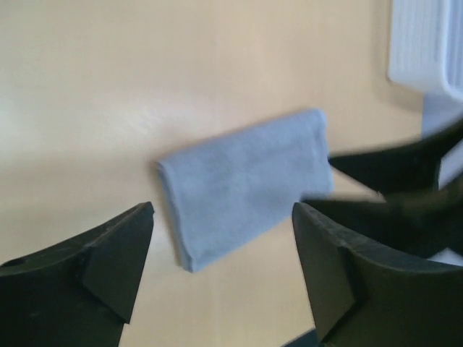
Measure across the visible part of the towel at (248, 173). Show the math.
Real span: about 13.4 cm
Edge pixels: (235, 131), (266, 231)
Span in the image = sqrt((266 - 235)^2 + (231 - 131)^2) = 105 px
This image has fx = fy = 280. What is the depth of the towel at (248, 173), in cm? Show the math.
Depth = focal length * real span / span in the image = 280 * 13.4 / 105 = 35.7 cm
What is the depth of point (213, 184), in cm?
31.5
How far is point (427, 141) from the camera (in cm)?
23.5
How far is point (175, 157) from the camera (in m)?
0.286
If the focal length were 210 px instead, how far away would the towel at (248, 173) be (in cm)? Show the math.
Depth = focal length * real span / span in the image = 210 * 13.4 / 105 = 26.8 cm
